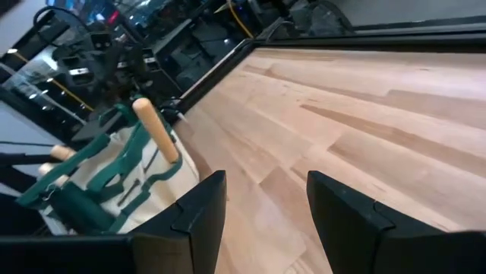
To point right at the bag at <106, 183>, I need to shift 17 cm to the left and 9 cm down.
Along the gripper's pointing direction, the wooden handle at <156, 130> lies ahead of the fingertips by 16 cm.
To bring the tool in line with the wooden handle at <156, 130>, nudge it left.
